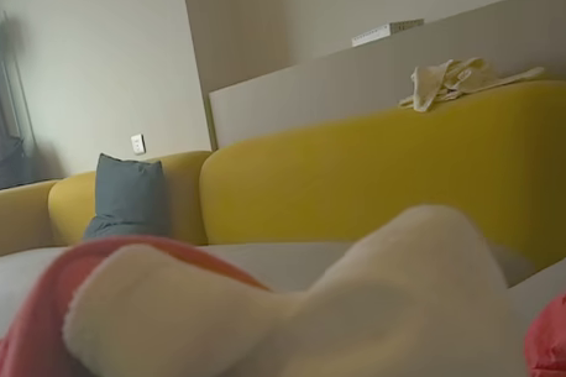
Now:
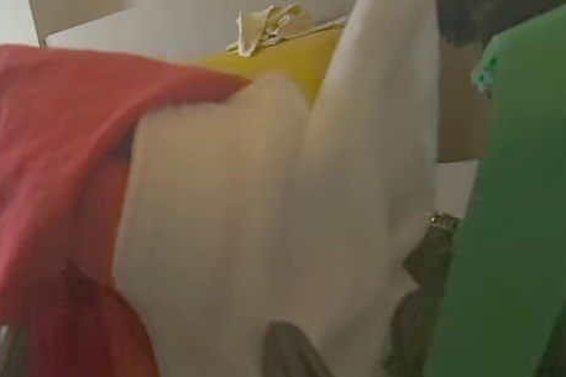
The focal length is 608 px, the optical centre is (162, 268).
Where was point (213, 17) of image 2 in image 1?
[384, 74]
